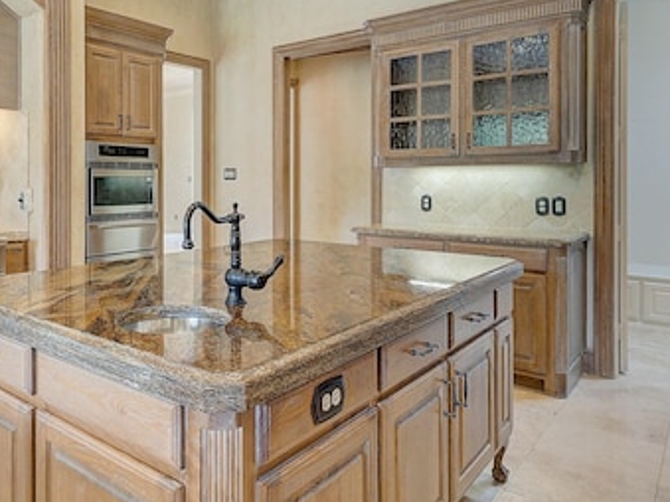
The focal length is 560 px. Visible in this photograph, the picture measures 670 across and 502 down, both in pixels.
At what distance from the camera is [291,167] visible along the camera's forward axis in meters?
5.15

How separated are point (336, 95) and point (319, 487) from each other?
169 inches

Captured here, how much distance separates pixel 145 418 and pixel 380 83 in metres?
3.49

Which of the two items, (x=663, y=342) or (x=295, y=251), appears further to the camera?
(x=663, y=342)

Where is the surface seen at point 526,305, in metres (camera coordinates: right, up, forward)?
(1.06, -0.29, 3.61)

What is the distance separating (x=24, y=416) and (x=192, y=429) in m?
0.59

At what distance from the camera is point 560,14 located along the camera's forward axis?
358cm

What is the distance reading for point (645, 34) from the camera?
5414 millimetres

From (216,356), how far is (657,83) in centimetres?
556

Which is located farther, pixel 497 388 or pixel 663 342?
pixel 663 342

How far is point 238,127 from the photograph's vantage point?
522 cm

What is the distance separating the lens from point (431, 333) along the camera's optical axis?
1795 mm

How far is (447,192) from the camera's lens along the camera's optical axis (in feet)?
14.1

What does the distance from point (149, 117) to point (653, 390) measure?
12.2 ft

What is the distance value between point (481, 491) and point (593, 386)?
5.30 feet

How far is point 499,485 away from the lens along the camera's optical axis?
2592 mm

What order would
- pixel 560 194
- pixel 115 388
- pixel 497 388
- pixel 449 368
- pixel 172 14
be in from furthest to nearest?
pixel 172 14 → pixel 560 194 → pixel 497 388 → pixel 449 368 → pixel 115 388

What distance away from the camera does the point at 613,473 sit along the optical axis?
2779 millimetres

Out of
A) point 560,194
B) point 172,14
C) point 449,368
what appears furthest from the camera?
point 172,14

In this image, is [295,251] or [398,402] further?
[295,251]

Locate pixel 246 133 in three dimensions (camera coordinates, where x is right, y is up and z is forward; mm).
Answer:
(-859, 1120, 5189)

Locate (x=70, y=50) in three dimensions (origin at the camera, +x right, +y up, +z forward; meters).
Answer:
(-1.68, 1.27, 3.21)

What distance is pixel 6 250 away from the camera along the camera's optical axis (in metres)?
3.08
